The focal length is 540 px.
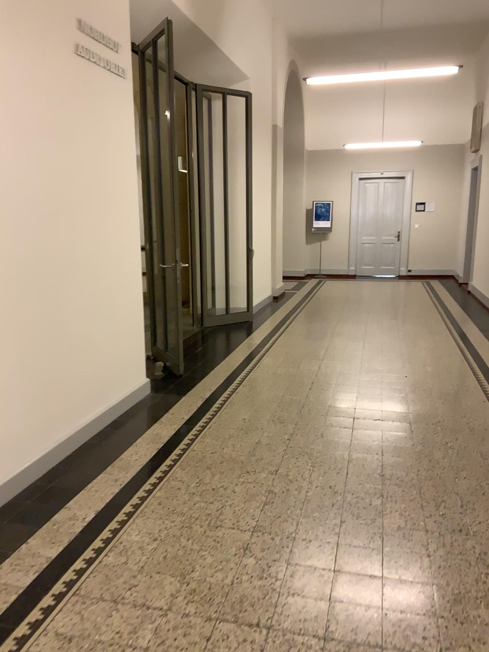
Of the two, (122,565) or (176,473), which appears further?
(176,473)

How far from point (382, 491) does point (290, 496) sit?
19.8 inches

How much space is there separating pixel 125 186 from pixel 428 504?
9.99ft

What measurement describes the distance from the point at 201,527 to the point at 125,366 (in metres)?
1.96

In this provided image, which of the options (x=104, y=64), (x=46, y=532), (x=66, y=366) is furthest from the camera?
(x=104, y=64)

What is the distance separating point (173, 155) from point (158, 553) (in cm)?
338

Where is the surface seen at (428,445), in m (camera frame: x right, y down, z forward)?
(1.19, 0.82, 3.52)

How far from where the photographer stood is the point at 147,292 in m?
4.58

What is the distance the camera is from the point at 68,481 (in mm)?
3055

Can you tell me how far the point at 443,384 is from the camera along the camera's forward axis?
468cm

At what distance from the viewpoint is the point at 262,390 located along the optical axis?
181 inches

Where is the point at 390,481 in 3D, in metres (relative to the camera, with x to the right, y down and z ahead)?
(0.82, 0.91, 3.06)

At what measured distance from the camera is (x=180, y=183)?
16.1 feet

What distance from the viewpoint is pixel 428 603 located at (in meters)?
2.11

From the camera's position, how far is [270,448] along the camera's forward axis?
3508mm

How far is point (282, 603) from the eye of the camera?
211 centimetres

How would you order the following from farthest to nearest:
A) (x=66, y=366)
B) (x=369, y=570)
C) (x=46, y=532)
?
(x=66, y=366) > (x=46, y=532) > (x=369, y=570)

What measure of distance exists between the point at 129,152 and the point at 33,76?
128 centimetres

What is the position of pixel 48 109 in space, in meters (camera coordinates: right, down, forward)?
(-1.13, -1.21, 3.14)

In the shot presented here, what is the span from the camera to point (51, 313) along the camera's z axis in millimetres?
3242

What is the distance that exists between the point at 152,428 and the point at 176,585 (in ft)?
5.59

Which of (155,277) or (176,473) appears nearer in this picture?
(176,473)

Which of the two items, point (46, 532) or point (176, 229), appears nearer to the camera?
point (46, 532)
